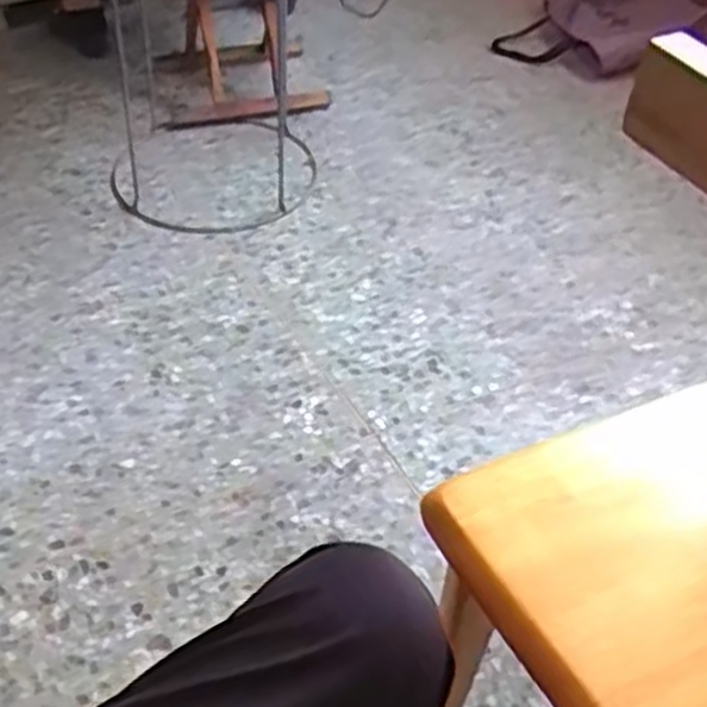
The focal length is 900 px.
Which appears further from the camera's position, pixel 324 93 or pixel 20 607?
pixel 324 93

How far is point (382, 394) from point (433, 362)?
0.314 feet

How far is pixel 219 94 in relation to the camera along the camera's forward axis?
1805 millimetres

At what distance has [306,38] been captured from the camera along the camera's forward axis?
2092 mm

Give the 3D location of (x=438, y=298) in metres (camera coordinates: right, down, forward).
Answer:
(0.128, -0.082, 1.422)

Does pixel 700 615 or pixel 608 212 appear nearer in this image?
pixel 700 615

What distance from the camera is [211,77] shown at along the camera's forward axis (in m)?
1.846

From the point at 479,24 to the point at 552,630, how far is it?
185.0 centimetres

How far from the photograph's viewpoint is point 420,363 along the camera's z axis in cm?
130.6

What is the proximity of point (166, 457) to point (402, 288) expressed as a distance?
485 millimetres

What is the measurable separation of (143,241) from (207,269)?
142mm

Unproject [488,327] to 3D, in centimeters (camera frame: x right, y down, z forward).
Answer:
(19.8, -3.5, 137.5)

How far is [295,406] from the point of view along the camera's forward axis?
4.040 feet

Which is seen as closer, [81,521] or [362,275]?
[81,521]

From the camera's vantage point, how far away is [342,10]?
219.6 cm

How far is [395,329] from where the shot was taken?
1360 millimetres

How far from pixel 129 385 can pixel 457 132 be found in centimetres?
91.2

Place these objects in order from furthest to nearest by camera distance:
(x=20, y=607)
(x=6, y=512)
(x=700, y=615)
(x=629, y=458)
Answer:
(x=6, y=512) > (x=20, y=607) > (x=629, y=458) > (x=700, y=615)

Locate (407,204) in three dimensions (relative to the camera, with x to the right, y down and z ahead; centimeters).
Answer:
(9.0, -25.4, 160.8)

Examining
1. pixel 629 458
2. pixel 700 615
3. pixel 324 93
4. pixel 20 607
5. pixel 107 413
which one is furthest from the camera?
pixel 324 93

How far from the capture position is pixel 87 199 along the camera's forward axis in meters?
1.586

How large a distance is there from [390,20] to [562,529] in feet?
5.974

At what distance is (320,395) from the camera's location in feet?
4.110
